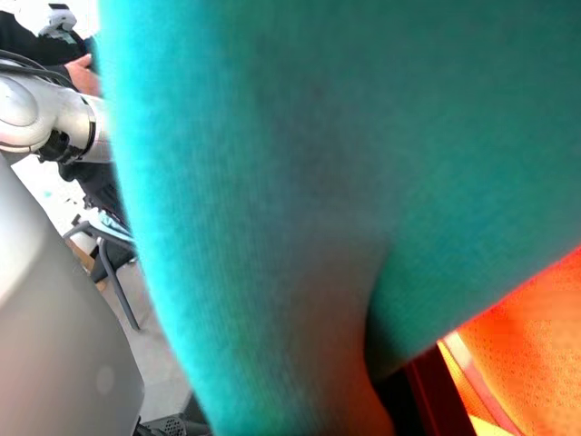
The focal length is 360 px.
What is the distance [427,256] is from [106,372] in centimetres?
22.2

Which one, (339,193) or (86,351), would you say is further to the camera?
(86,351)

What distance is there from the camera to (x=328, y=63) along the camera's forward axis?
4.9 cm

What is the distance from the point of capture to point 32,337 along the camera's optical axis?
18.4 cm

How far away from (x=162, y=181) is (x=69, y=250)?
21.1 centimetres

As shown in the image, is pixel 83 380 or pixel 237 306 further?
pixel 83 380

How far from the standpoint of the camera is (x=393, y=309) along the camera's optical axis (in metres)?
0.061

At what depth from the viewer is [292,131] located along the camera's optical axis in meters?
0.050

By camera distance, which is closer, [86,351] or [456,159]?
[456,159]

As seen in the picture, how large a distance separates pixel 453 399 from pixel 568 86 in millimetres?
55

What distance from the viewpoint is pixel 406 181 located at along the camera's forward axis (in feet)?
0.182

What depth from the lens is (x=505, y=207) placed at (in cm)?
5.6

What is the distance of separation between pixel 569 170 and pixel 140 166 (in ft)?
0.212

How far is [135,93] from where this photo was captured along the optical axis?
0.048 metres

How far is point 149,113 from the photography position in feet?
0.160

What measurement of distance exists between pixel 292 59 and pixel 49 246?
0.706 feet

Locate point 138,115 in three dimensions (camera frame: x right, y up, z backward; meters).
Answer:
(-0.020, 0.014, -0.049)

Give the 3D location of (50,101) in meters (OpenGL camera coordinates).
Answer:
(-0.206, 0.102, -0.309)

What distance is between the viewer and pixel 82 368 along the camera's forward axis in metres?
0.202

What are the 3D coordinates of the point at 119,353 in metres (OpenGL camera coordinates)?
(-0.107, -0.088, -0.228)

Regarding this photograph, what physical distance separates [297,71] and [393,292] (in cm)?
3.9
